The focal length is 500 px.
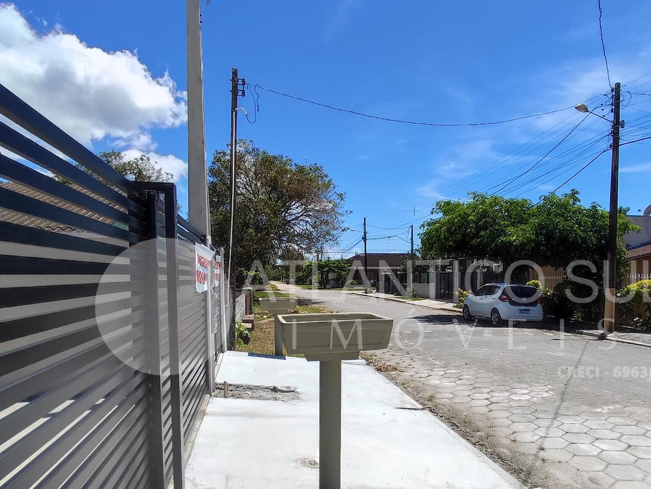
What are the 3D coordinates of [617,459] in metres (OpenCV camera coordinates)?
(2.53, 1.86, 3.88)

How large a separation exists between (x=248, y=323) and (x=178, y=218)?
40.6ft

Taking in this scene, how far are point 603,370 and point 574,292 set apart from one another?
8703mm

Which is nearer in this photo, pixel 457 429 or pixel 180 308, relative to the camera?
pixel 180 308

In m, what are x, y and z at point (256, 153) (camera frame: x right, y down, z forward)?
(-2.94, -3.96, 23.10)

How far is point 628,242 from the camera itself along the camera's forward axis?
2492 centimetres

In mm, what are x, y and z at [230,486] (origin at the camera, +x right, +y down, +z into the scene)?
(-631, 1628, 3268)

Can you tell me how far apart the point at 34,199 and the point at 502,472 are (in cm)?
361

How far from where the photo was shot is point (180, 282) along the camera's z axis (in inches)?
158

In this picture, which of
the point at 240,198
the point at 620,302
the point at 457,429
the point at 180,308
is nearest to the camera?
the point at 180,308

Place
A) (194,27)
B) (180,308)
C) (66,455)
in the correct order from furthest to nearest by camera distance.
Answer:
(194,27), (180,308), (66,455)

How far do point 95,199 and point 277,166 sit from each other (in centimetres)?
2084

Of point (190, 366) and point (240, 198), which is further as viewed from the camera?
point (240, 198)

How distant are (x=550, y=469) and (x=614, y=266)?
37.6 ft

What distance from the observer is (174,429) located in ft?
9.87

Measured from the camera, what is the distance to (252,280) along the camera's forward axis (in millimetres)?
18868

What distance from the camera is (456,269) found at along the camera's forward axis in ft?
89.4

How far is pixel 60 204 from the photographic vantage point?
2.09 metres

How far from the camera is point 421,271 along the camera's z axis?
116 ft

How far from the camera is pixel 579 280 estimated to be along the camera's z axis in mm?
15552

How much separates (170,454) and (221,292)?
4841 millimetres

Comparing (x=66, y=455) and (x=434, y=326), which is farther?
(x=434, y=326)

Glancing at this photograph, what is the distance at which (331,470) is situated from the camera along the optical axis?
3.09 m
